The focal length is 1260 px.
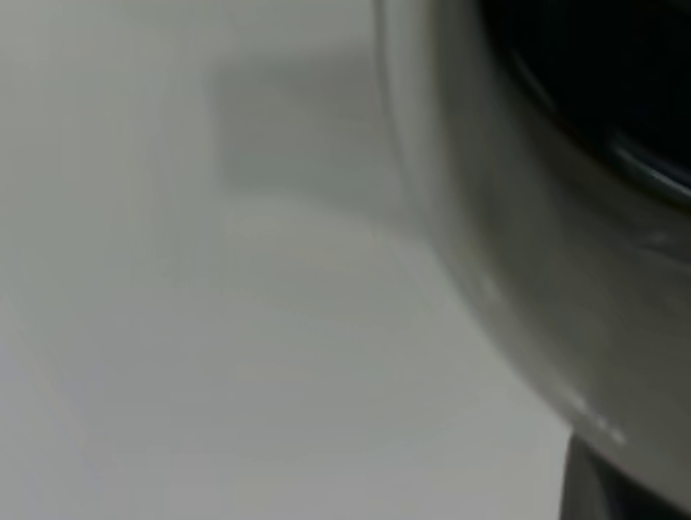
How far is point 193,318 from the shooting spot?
0.714 feet

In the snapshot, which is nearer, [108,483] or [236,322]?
[236,322]

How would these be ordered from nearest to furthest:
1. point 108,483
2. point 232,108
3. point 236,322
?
1. point 232,108
2. point 236,322
3. point 108,483

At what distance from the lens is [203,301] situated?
215mm

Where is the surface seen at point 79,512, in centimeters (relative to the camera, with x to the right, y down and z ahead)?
(-5.3, 5.0, 25.0)

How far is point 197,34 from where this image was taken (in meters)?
0.19

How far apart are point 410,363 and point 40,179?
0.229ft

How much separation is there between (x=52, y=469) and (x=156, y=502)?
2.1 centimetres

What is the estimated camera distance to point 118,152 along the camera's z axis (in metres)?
0.20

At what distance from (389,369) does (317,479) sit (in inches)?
1.12

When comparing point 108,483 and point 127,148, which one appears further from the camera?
point 108,483

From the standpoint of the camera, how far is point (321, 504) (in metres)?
0.24

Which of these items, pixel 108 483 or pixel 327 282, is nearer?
pixel 327 282

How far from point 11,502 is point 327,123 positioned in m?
0.11

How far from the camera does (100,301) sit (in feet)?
0.72

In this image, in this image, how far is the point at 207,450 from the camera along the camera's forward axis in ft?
0.77

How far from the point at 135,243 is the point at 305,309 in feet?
0.10

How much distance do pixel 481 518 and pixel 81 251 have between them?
0.09 m

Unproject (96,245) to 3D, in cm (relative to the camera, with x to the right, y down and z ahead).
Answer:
(-4.2, -0.2, 21.3)

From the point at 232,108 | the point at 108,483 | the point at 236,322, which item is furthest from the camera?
the point at 108,483

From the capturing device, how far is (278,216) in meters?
0.20

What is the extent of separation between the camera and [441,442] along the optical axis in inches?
8.90

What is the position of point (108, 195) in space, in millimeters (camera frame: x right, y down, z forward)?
(-39, -11, 207)
